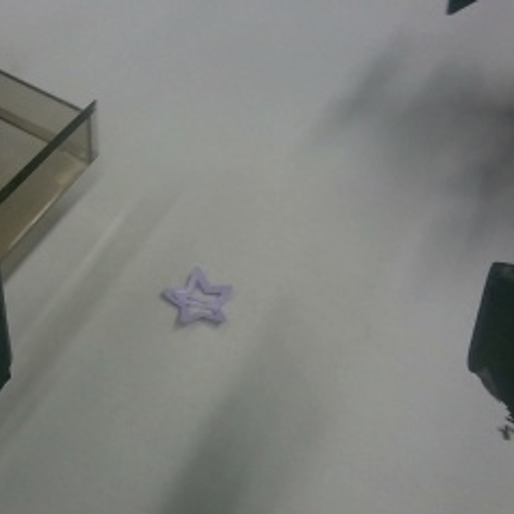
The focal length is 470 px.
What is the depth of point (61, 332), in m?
0.19
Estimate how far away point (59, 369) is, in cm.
18.5
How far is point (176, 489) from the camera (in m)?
0.17
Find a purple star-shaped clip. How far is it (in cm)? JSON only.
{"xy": [200, 298], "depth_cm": 20.8}
